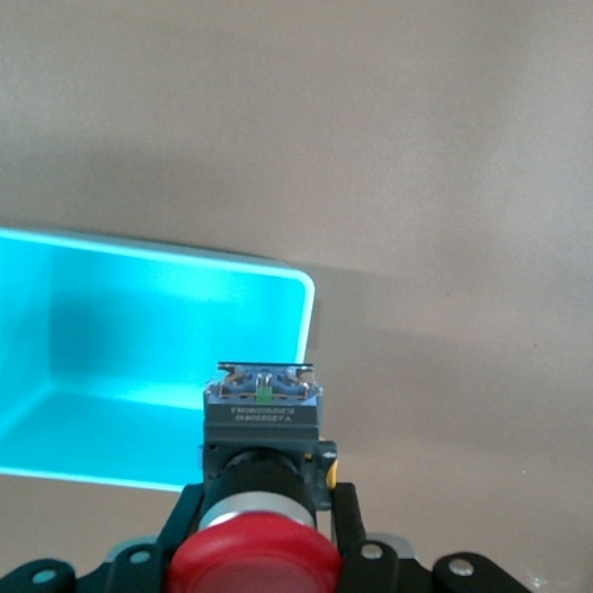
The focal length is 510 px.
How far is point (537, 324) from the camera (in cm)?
29.4
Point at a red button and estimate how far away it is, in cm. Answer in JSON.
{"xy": [259, 571], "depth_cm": 10.6}
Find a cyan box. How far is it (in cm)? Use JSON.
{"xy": [95, 337], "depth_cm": 28.5}
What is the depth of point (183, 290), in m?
0.280
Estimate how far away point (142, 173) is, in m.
0.263
